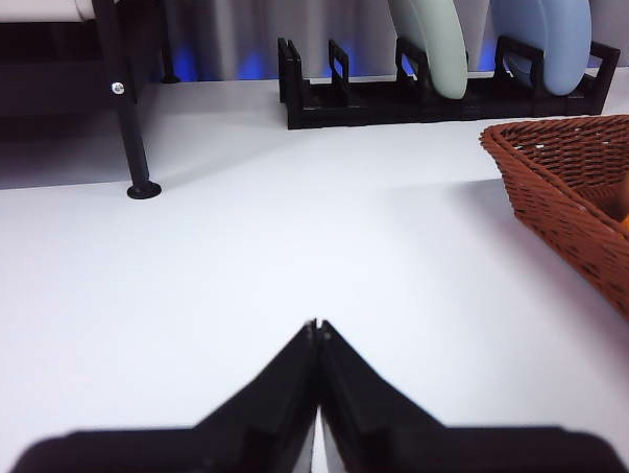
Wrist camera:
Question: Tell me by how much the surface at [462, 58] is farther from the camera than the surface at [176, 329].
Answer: Around 24.4 cm deeper.

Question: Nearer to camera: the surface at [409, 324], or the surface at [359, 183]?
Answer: It looks like the surface at [409, 324] is nearer.

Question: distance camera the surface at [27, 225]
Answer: Roughly 37.7 cm from the viewpoint.

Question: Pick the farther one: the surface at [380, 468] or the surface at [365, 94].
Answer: The surface at [365, 94], by depth.

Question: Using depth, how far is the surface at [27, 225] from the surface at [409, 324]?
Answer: Roughly 30.4 cm.

